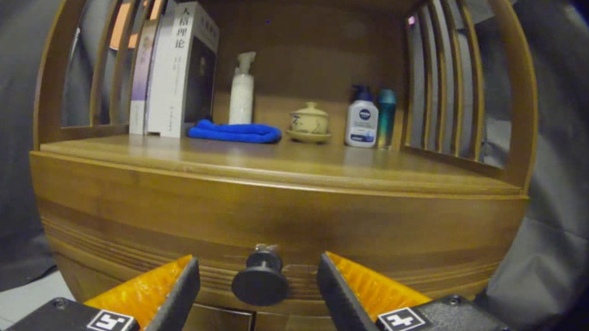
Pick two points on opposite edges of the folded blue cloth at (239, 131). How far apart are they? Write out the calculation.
True span ~ 14.3 cm
Edge pixels: (191, 128), (281, 135)
Span in the image = sqrt((281 - 191)**2 + (135 - 128)**2) = 90 px
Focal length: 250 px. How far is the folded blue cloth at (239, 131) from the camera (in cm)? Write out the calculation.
Distance = focal length * true span / span in the image = 250 * 14.3 / 90 = 39.7 cm
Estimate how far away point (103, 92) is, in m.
0.326
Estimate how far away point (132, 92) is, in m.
0.376
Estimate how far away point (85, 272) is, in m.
0.211
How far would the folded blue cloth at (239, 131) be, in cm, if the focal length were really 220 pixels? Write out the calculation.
Distance = focal length * true span / span in the image = 220 * 14.3 / 90 = 35.0 cm
